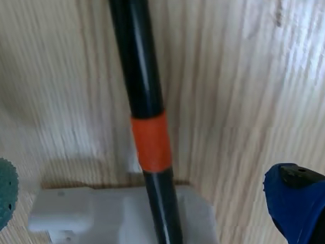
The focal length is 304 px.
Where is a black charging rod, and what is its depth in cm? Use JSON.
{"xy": [142, 71], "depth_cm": 9.3}
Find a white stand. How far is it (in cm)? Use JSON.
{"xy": [70, 217], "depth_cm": 13.2}
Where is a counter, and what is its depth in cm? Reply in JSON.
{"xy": [10, 79], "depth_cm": 11.4}
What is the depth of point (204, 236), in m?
0.138
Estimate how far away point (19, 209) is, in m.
0.156
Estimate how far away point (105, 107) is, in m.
0.125
